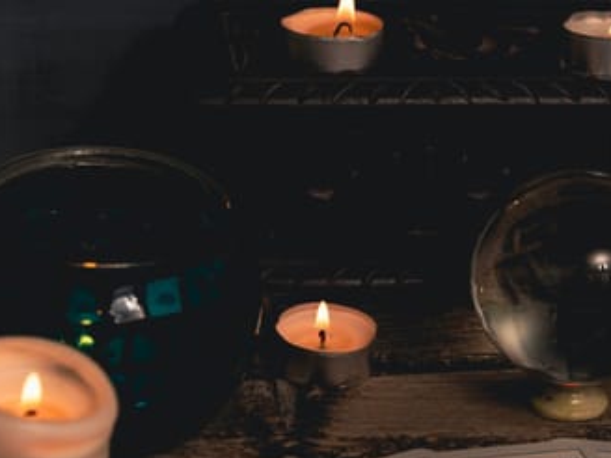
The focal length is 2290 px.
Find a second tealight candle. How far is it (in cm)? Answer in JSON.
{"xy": [325, 345], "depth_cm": 87.2}
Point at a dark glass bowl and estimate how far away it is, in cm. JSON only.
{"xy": [108, 278], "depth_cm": 74.7}
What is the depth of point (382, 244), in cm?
90.4
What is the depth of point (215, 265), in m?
0.772
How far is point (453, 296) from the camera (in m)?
0.920
